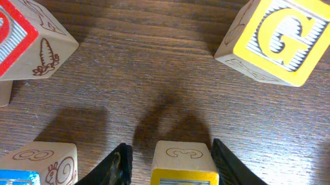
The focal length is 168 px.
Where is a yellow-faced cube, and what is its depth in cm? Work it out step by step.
Pixel: (184, 160)
Opposite edges: (152, 162), (214, 162)
Span in pixels = 214 - 152 = 62 px
Physical span ≈ 2.9 cm
Distance from the camera = focal length · physical span / span in pixels = 168 · 2.9 / 62 = 7.9 cm
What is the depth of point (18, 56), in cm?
7.1
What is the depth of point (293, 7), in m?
0.061
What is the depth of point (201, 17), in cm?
9.3
